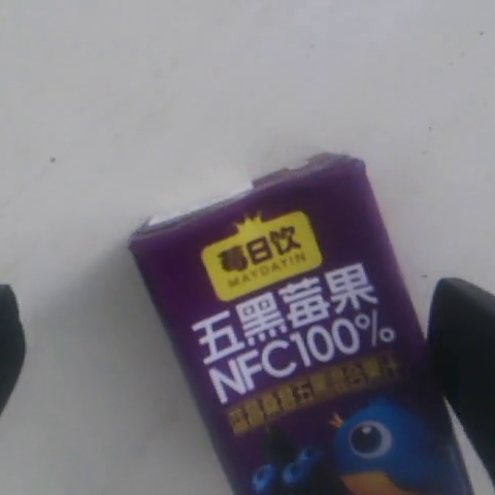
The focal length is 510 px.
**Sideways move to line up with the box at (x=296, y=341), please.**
Right 12 mm

